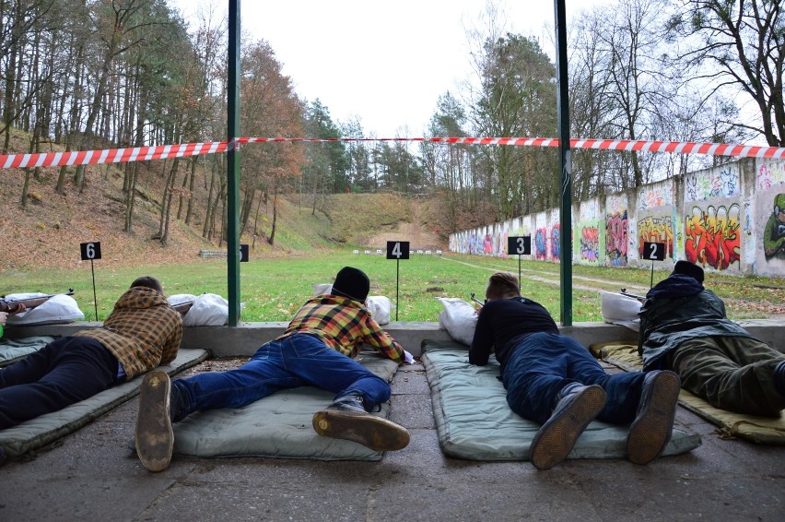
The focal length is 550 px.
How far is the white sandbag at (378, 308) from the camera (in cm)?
547.3
